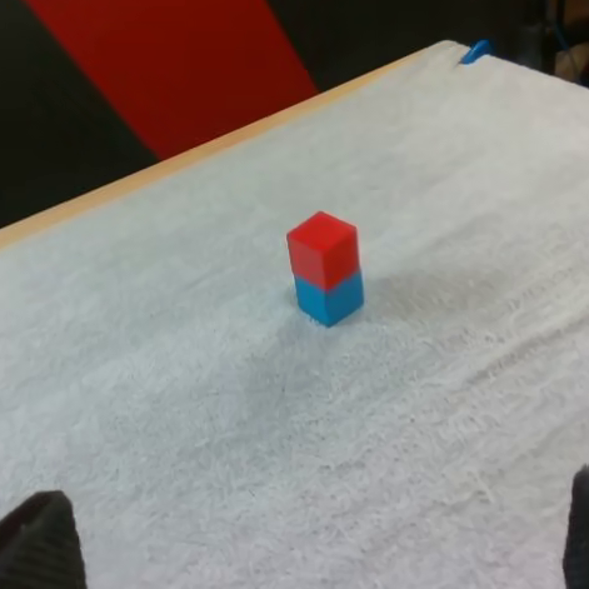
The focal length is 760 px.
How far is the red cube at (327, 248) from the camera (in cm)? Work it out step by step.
Actual size ≈ 6.2 cm
Opposite edges: (292, 272), (356, 229)
Size in the image = sqrt((356 - 292)^2 + (272 - 229)^2) = 77 px
Depth = focal length * actual size / size in the image = 760 * 6.2 / 77 = 61.2 cm
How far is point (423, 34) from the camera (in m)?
1.37
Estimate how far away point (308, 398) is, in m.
0.56
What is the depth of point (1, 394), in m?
0.61
